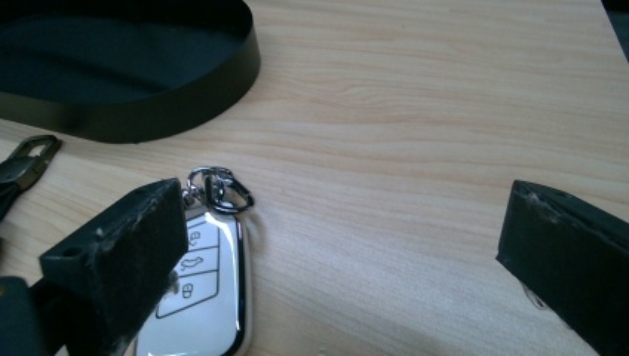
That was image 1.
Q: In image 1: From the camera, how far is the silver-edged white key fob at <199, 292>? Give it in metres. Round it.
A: 0.12
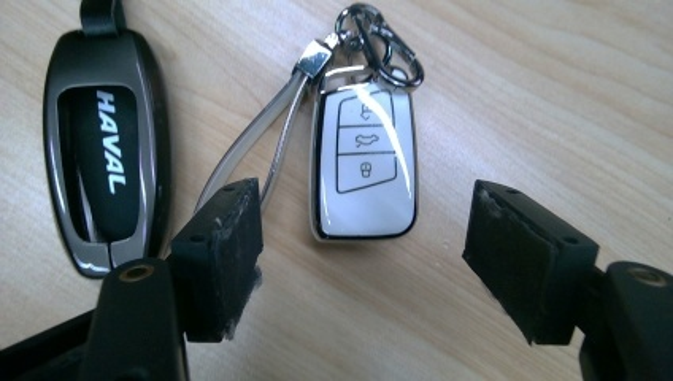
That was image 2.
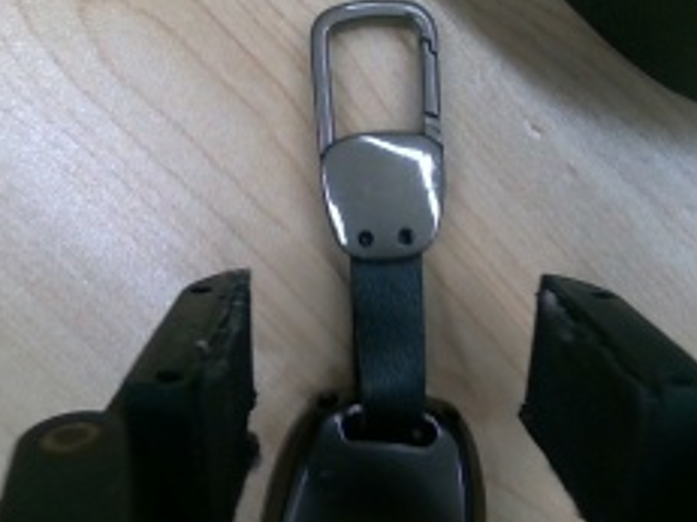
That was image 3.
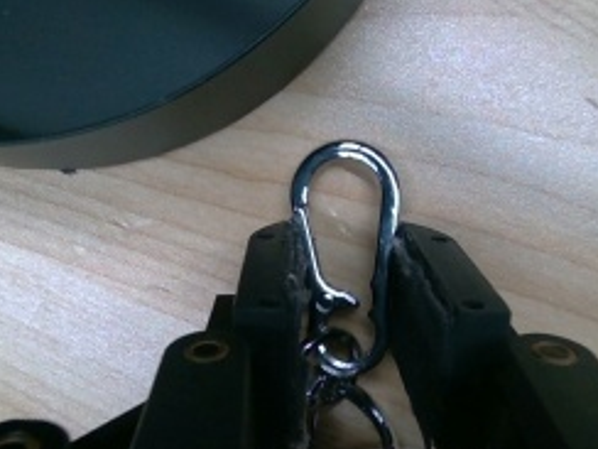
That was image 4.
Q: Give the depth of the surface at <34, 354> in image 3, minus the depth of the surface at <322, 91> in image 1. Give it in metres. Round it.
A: -0.10
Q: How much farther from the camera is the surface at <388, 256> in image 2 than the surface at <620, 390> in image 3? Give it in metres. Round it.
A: 0.07
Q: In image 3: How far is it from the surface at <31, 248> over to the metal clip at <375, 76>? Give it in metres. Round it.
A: 0.07
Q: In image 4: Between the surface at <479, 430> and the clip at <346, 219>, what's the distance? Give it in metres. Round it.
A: 0.05
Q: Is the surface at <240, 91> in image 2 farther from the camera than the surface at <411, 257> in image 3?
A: Yes
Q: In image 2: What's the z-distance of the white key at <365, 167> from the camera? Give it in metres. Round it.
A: 0.13
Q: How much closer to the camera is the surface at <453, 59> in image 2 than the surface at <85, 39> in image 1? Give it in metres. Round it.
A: 0.13
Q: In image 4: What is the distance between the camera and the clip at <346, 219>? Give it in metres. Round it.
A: 0.11
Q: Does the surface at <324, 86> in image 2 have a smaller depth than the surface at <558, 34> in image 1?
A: Yes
